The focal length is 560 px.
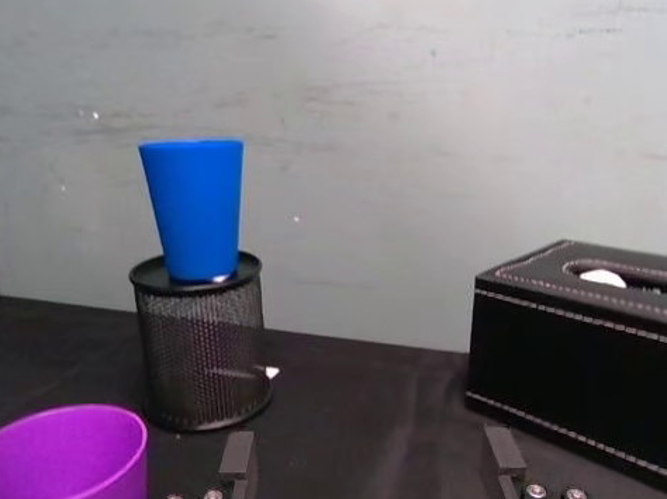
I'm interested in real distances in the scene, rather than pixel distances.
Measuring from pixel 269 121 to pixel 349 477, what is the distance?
1.790ft

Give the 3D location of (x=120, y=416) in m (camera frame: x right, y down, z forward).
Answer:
(-0.086, 0.068, 0.219)

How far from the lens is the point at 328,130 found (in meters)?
0.726

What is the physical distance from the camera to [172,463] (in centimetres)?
31.9

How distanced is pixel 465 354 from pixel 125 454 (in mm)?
305

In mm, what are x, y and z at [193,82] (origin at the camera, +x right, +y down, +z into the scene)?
(-194, -232, 773)

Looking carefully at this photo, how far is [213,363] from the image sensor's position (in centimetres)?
34.1

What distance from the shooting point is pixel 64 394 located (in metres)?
0.397

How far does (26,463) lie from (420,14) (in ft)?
1.998

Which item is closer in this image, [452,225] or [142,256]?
[452,225]

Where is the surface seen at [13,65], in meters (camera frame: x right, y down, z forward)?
(-0.504, -0.290, 0.871)

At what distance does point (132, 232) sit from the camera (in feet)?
2.886

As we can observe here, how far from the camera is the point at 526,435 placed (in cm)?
34.6

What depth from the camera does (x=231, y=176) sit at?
332 millimetres

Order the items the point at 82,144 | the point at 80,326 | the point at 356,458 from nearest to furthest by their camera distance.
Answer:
1. the point at 356,458
2. the point at 80,326
3. the point at 82,144

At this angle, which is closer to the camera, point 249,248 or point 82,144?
point 249,248

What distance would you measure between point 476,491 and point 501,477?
16.7 centimetres

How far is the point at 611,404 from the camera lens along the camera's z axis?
0.304 metres

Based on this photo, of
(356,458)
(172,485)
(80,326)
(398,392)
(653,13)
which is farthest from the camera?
(653,13)

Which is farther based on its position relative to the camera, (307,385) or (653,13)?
(653,13)

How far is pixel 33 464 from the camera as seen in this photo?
21.4cm

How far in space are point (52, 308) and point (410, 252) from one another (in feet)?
1.409

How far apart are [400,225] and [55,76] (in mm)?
578
